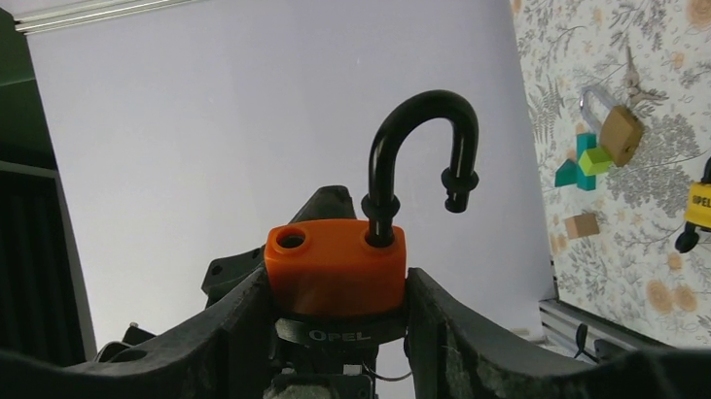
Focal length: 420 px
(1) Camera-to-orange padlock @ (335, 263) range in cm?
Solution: 12.5cm
